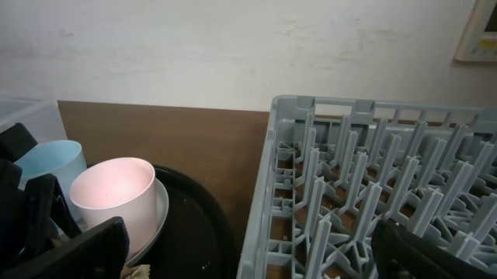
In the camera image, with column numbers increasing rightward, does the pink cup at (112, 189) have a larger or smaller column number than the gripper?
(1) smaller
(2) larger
1
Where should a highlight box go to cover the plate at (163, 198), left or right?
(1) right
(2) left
2
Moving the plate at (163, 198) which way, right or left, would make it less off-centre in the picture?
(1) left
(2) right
2
